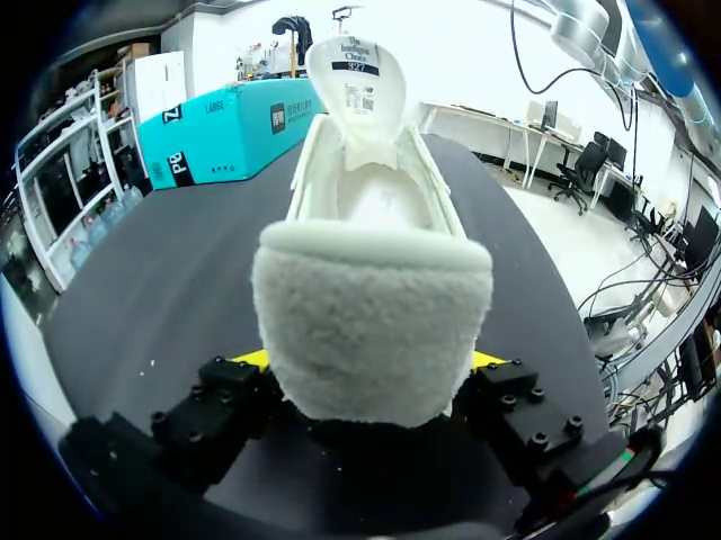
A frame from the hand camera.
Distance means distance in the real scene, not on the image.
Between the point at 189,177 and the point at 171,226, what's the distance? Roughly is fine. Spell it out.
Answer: Fifteen centimetres
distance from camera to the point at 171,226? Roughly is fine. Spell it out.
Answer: Twenty-four centimetres
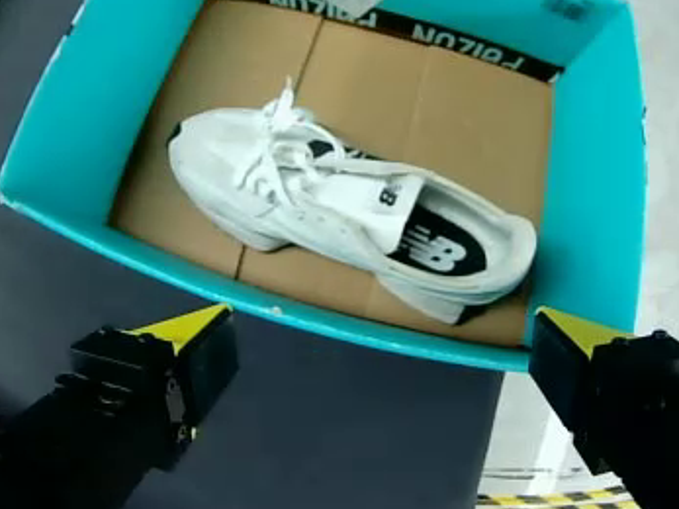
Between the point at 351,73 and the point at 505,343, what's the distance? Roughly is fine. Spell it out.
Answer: Twenty-nine centimetres
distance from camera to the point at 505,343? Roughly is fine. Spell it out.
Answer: Thirty-four centimetres
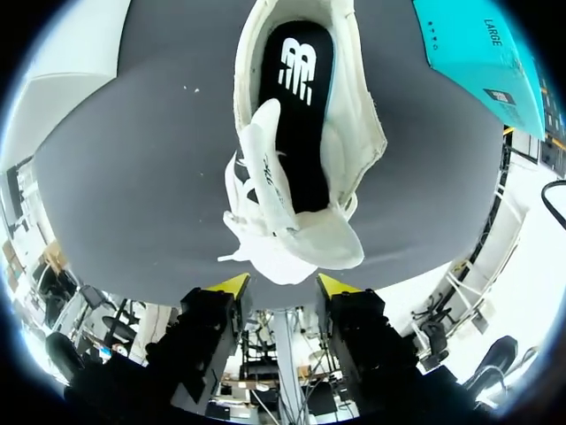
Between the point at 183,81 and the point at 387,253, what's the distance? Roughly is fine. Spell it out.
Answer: Thirty-seven centimetres
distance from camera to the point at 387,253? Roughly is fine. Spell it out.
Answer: Twenty-eight centimetres
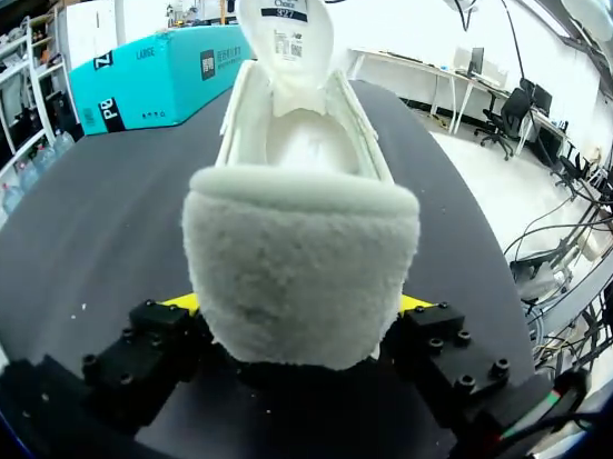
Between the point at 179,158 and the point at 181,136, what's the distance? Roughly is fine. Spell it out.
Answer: Seven centimetres
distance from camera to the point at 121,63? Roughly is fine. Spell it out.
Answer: Twenty-one centimetres
